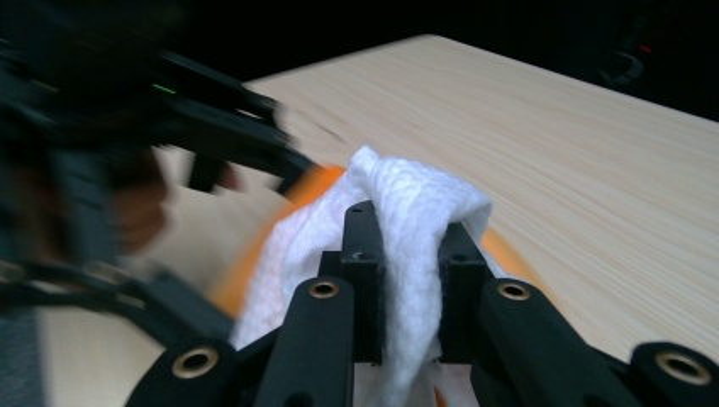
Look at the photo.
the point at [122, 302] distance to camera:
10.5 cm
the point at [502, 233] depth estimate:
26.7 cm
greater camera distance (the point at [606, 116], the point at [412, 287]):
the point at [606, 116]
